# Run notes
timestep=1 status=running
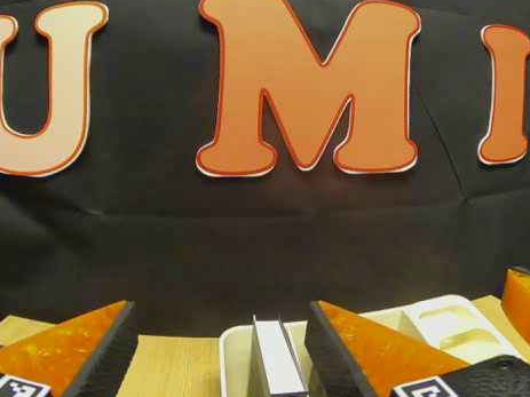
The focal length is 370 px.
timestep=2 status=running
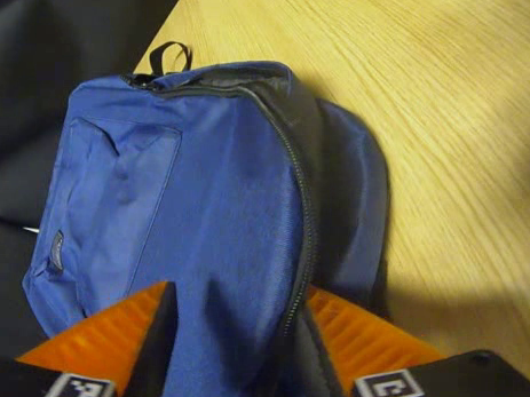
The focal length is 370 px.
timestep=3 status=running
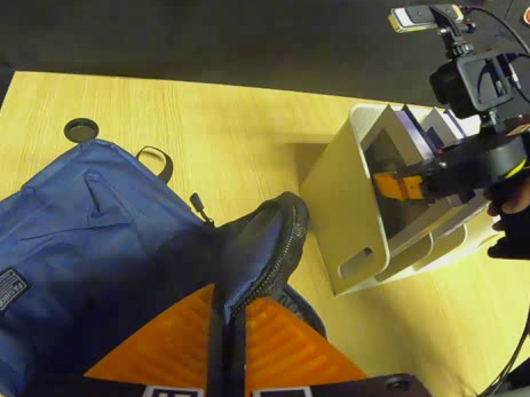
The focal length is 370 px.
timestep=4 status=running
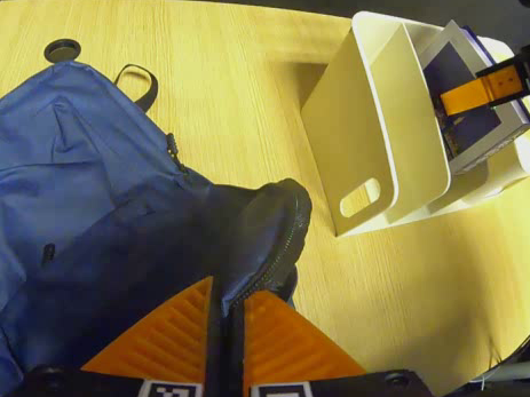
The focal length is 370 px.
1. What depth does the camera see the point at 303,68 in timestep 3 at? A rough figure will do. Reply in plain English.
673 mm or so.
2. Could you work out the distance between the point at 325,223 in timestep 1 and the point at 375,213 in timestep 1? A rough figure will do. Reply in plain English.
It comes to 98 mm.
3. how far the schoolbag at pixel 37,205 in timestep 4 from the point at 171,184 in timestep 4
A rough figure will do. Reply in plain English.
129 mm
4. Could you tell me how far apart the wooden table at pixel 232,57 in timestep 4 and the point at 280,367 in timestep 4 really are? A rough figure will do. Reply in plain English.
Close to 545 mm.
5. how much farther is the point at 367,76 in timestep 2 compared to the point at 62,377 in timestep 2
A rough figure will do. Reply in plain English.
The point at 367,76 in timestep 2 is farther by 147 mm.
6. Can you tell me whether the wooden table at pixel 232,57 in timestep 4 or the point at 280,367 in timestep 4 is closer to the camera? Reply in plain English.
the point at 280,367 in timestep 4
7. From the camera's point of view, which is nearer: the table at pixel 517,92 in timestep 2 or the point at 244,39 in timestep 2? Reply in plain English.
The table at pixel 517,92 in timestep 2 sits closer.
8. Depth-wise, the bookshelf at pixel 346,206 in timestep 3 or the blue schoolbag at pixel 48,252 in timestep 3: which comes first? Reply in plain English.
Should be the blue schoolbag.
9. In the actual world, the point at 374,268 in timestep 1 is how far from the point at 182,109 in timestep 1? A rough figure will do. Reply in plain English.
About 500 mm apart.
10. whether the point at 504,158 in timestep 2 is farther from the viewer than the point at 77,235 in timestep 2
no
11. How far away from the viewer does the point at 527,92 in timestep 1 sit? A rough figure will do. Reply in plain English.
It's 650 mm away.
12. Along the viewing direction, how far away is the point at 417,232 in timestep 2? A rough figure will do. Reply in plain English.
It's roughly 172 mm from the lens.
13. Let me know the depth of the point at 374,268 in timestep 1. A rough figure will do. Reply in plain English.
It's 709 mm away.
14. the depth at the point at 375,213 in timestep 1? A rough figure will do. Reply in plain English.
It's 664 mm away.
